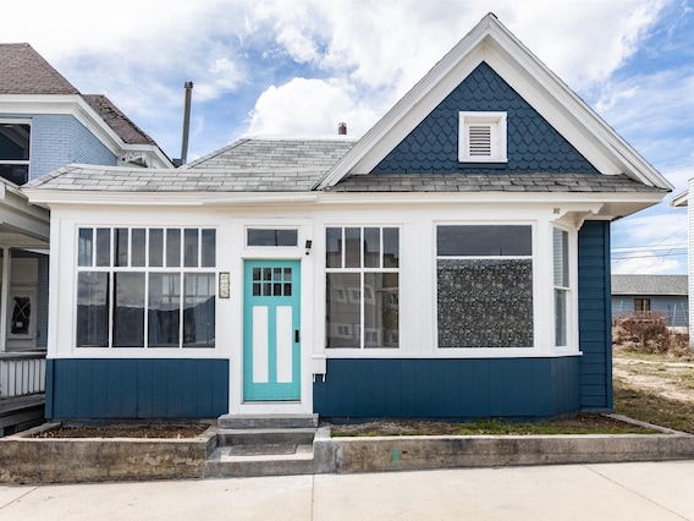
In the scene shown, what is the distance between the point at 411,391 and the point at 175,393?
3.27m

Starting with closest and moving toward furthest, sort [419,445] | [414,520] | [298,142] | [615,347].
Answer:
[414,520] < [419,445] < [298,142] < [615,347]

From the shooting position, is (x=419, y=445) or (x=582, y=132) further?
(x=582, y=132)

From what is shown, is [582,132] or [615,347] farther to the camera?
[615,347]

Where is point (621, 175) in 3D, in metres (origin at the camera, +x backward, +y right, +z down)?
(-8.47, 4.03, -1.25)

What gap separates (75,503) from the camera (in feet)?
18.4

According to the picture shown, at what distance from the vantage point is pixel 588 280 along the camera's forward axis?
897 centimetres

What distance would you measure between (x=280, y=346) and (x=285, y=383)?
515 millimetres

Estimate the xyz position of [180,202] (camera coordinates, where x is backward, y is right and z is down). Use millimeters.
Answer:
(-7850, -2315, -806)

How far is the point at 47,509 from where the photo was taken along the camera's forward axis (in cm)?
547

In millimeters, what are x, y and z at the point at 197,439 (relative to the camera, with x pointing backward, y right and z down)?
(-6516, -1724, 2061)

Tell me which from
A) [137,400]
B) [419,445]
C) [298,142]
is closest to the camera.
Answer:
[419,445]

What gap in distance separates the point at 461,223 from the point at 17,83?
972 centimetres

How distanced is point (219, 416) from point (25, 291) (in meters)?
6.58

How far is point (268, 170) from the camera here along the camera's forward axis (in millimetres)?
8482

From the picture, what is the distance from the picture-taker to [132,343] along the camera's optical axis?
7.91 meters

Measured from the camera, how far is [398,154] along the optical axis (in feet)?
27.8

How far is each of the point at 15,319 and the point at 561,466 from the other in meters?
10.8

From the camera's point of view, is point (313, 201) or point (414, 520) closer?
point (414, 520)

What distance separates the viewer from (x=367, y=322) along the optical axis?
8.02 metres

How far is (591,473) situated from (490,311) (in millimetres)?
2488

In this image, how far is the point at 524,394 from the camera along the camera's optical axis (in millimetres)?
7947

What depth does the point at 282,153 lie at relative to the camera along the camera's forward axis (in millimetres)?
10334
